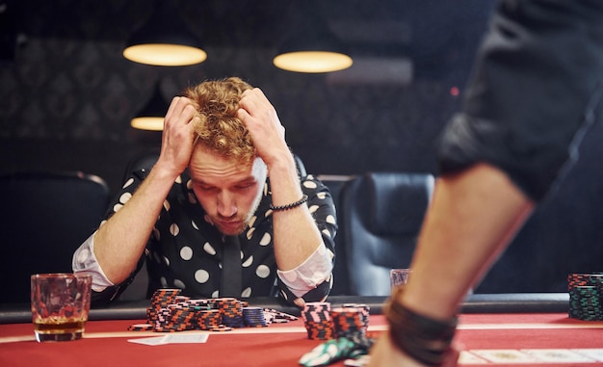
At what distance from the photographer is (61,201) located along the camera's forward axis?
3234mm

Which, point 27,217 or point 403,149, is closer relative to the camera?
point 27,217

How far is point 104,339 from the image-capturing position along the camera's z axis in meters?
1.31

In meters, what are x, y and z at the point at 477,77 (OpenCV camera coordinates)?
(0.14, -0.09, 0.53)

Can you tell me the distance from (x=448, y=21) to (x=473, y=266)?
6.16m

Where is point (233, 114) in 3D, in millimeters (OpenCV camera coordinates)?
(-212, -217, 2041)

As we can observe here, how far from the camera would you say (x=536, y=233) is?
5305 millimetres

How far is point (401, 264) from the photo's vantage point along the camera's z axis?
10.5ft

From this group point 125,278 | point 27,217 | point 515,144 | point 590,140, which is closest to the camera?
point 515,144

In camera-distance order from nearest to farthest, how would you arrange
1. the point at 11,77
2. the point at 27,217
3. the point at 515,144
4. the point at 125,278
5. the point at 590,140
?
1. the point at 515,144
2. the point at 125,278
3. the point at 27,217
4. the point at 590,140
5. the point at 11,77

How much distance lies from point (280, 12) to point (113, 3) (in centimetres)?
161

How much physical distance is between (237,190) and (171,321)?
666 mm

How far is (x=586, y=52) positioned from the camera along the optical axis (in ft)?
1.64

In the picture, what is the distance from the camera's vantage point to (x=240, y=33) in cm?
644

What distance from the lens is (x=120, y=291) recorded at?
2.06 metres

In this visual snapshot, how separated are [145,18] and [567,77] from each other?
6.23 m

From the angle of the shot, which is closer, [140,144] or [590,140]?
[590,140]

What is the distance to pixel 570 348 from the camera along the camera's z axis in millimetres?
1141

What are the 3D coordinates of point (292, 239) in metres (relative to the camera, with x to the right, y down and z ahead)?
(-0.03, 0.16, 1.91)

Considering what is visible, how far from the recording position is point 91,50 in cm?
608

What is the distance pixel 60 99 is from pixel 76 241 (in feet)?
10.5

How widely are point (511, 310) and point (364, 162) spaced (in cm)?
481

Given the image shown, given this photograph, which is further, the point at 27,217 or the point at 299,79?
the point at 299,79
